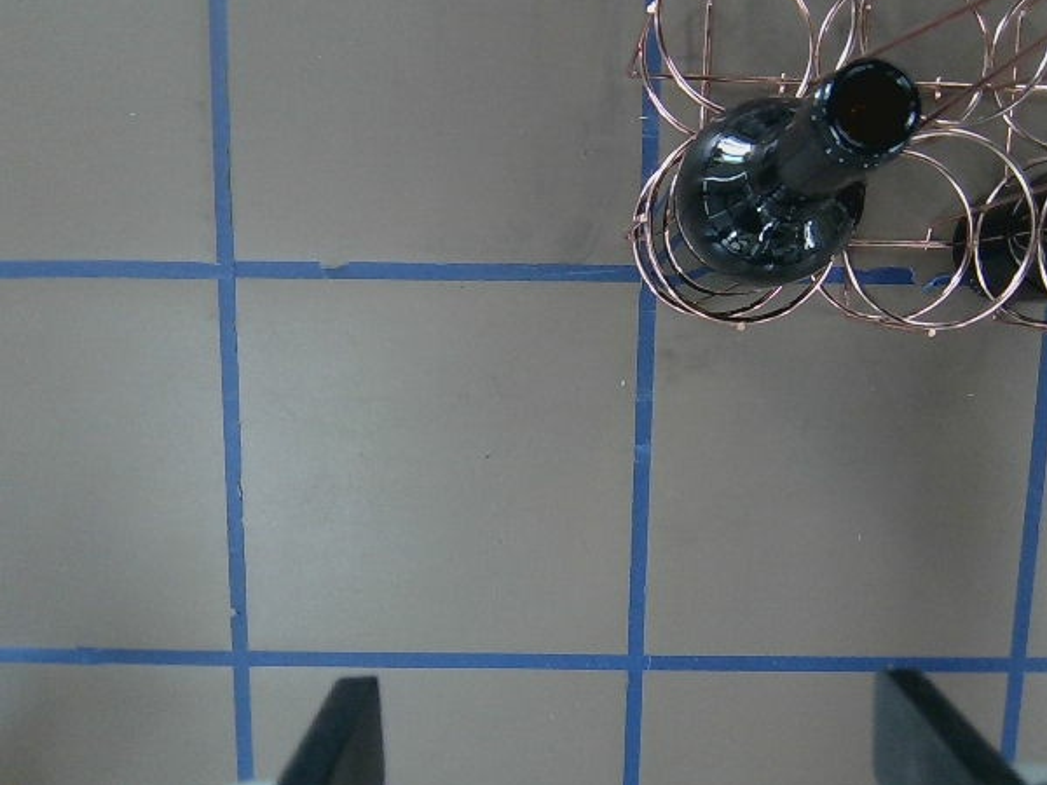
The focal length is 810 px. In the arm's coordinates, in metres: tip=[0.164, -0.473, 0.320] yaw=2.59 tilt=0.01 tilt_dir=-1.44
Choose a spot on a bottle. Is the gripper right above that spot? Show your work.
Bottle: at (770, 185)
Spot straight below the gripper: (588, 443)
Error right in the image ≈ 0.060 m
Error up in the image ≈ 0.118 m
Image right, in the arm's axes = (cos(yaw), sin(yaw)) = (cos(2.59), sin(2.59)) = (-0.852, 0.524)
Image up, in the arm's axes = (-sin(yaw), cos(yaw)) = (-0.524, -0.852)
Move = error right * image right + error up * image up = 0.060 * (-0.852, 0.524) + 0.118 * (-0.524, -0.852) = (-0.113, -0.069) m
New position = tip + move = (0.164, -0.473) + (-0.113, -0.069) = (0.051, -0.542) m
Distance to move = sqrt((-0.113)^2 + (-0.069)^2) = 0.132 m
Lined up (within 0.02 m)? 0.132 >= 0.02, so no
